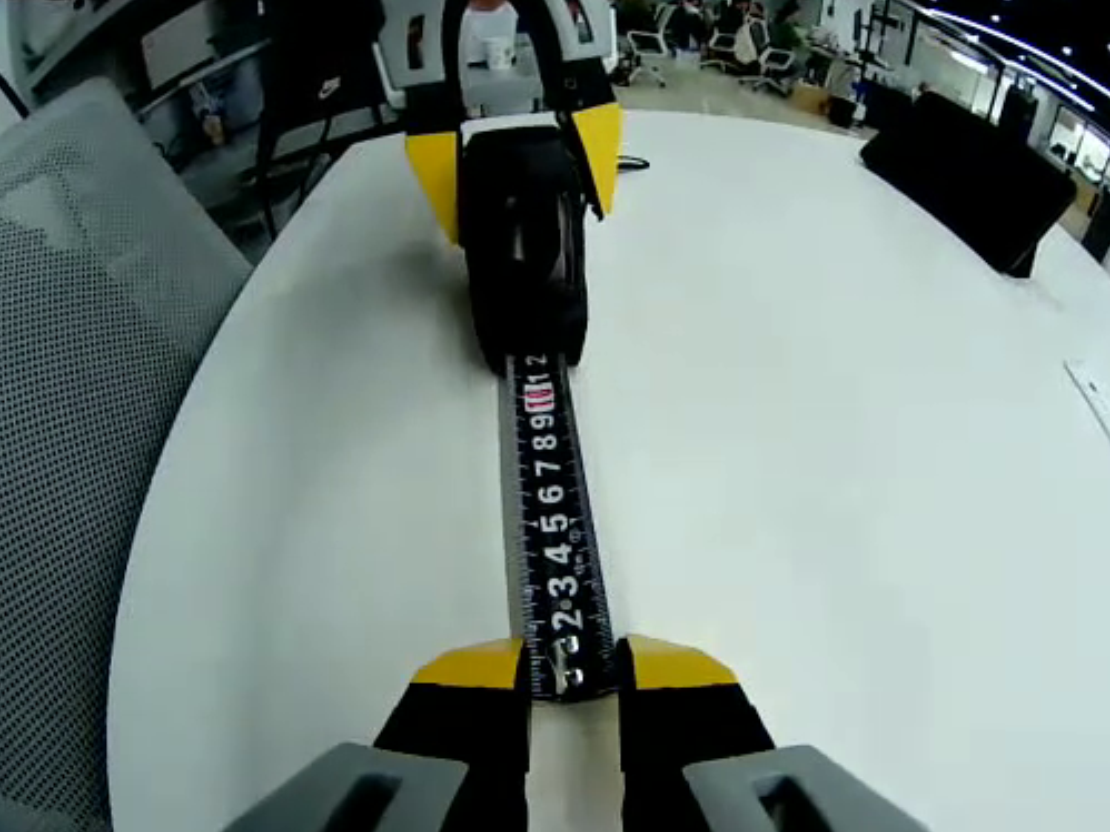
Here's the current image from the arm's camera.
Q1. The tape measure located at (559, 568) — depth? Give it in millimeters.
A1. 126

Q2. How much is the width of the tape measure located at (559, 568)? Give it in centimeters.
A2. 2.2

